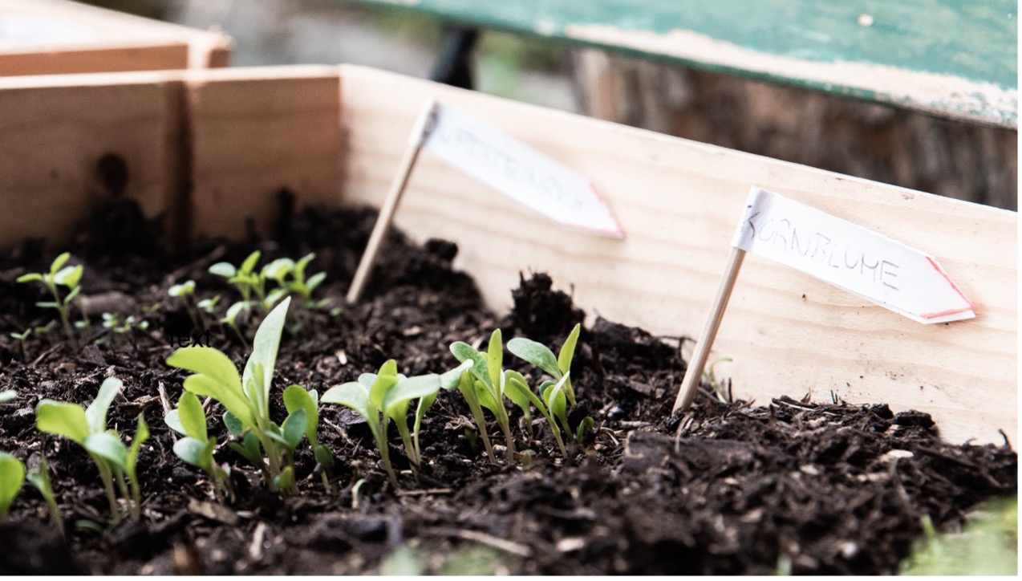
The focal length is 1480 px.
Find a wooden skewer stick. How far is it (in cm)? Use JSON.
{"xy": [392, 200], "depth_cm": 50.3}
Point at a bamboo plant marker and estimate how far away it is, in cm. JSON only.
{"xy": [831, 265], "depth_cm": 40.1}
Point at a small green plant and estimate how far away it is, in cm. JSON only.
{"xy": [250, 400], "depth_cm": 37.7}
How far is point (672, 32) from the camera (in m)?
0.529
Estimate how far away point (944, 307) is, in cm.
38.7
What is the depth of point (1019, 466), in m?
0.362
